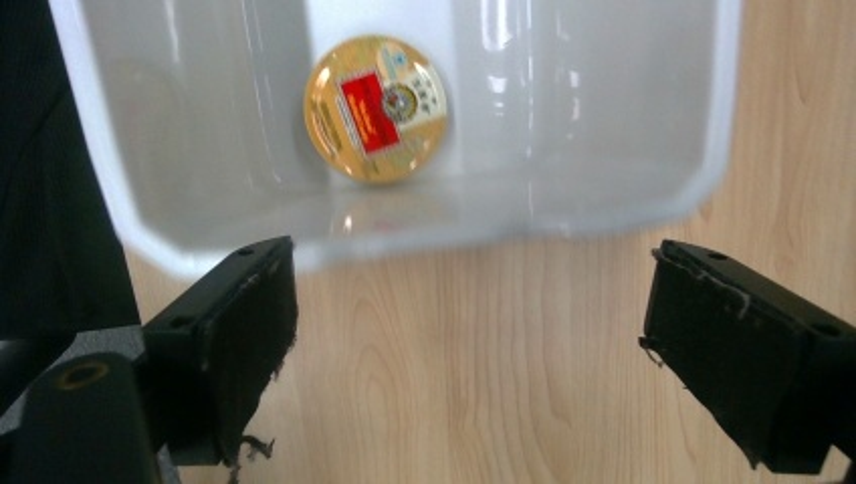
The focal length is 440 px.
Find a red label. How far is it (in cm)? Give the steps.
Position in the image: (360, 89)
Endpoints: (357, 77), (382, 147)
Size in the image = sqrt((382 - 357)^2 + (147 - 77)^2) = 74 px
True size ≈ 3.5 cm
Distance from the camera = focal length * true size / size in the image = 440 * 3.5 / 74 = 20.8 cm
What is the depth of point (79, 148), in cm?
26.5
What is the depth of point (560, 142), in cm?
25.0
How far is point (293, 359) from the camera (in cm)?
26.0
